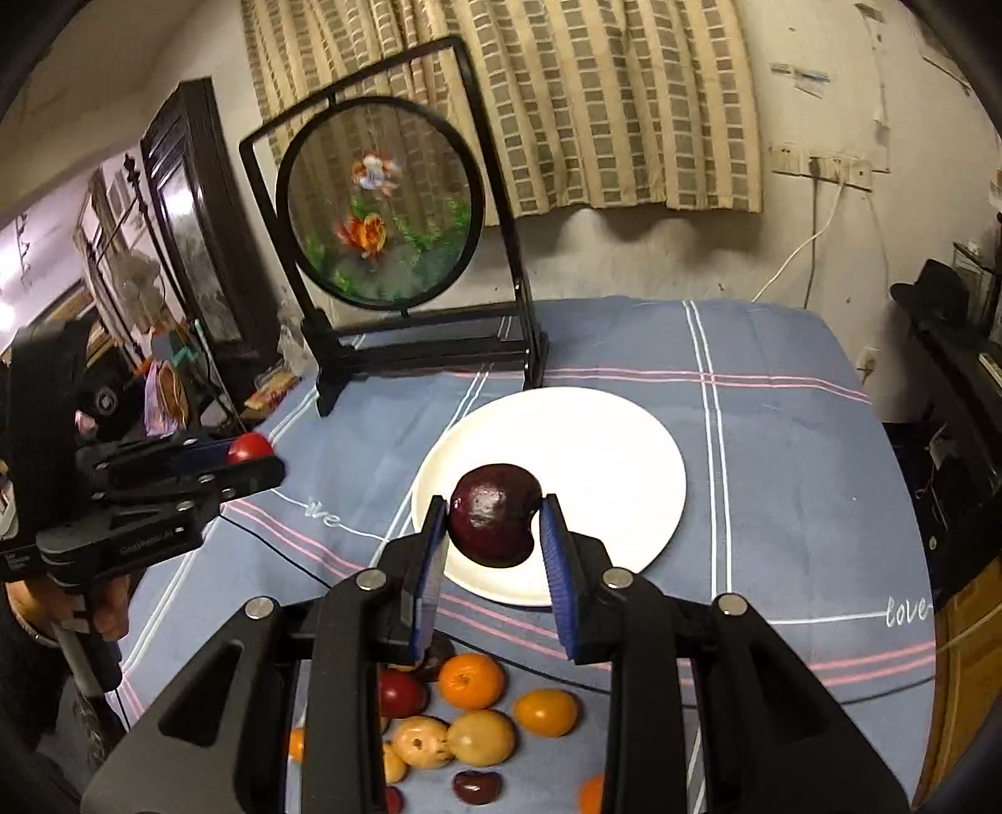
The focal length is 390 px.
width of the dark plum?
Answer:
0.025 metres
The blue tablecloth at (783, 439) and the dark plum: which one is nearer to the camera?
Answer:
the dark plum
